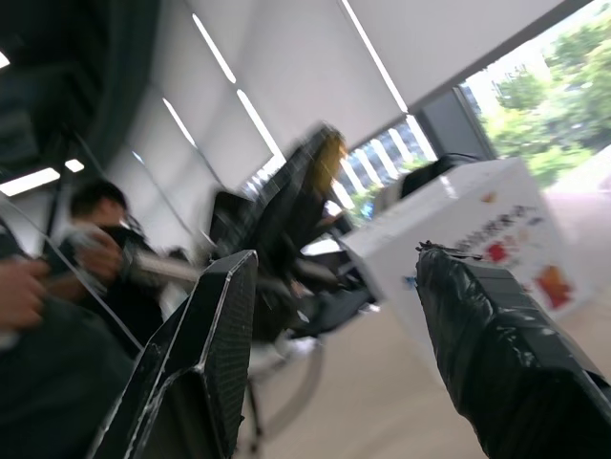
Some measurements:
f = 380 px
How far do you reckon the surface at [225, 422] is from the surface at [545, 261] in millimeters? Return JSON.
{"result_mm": 333}
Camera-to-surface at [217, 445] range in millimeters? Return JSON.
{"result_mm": 67}
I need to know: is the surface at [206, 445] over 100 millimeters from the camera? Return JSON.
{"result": false}
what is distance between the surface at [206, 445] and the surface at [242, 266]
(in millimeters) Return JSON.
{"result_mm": 37}
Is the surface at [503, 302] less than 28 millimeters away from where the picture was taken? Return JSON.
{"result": false}
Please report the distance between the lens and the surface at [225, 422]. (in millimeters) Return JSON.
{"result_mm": 69}
